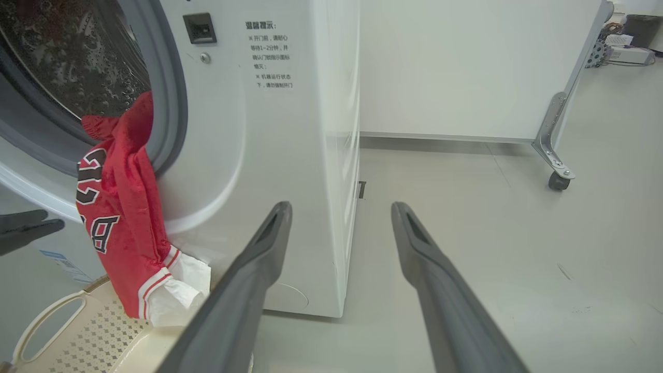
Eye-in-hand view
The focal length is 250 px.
From the camera's viewpoint, the closer of the printed notice seen at [270, 48] and the caster wheel seen at [558, 183] is the printed notice.
The depth of the white washing machine seen at [245, 63] is 19.0 cm.
The estimated width of the printed notice seen at [270, 48] is 3.1 cm.
